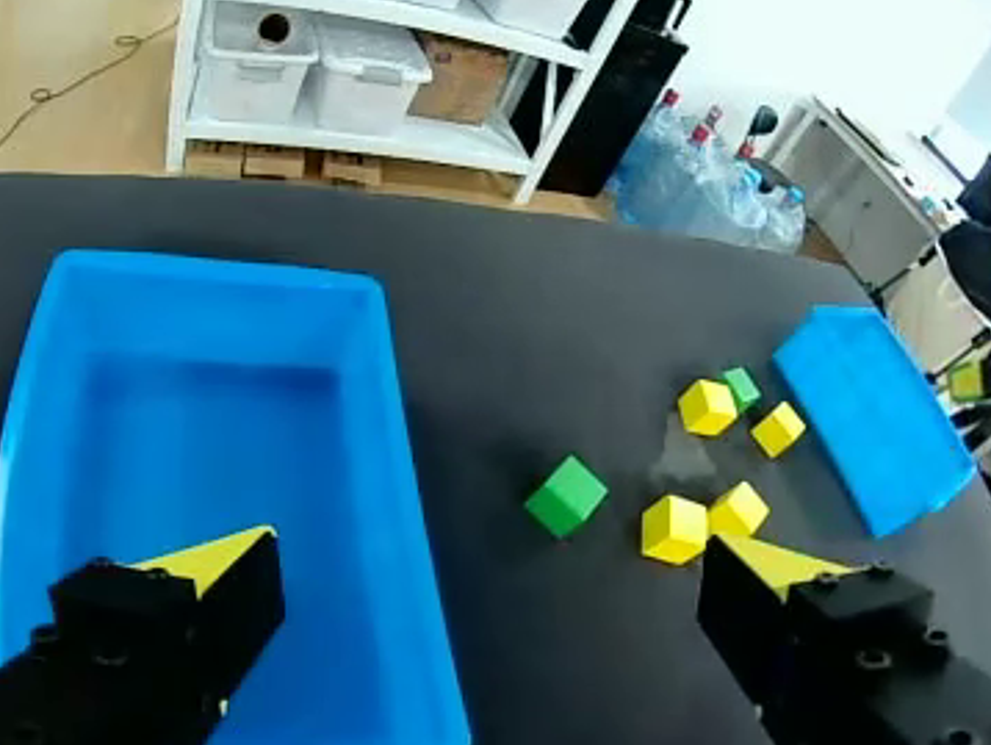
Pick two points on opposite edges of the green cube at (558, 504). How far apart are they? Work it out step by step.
True size ≈ 3.9 cm
Endpoints: (541, 522), (590, 473)
Size in the image = √((590 - 541)² + (522 - 473)²) = 69 px
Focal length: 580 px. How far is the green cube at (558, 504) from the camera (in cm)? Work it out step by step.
Depth = focal length × true size / size in the image = 580 × 3.9 / 69 = 32.8 cm
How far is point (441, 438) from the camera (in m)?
0.33
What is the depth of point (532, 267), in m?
0.47
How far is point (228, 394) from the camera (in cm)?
29.1
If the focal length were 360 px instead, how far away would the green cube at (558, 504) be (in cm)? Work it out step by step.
Depth = focal length × true size / size in the image = 360 × 3.9 / 69 = 20.3 cm
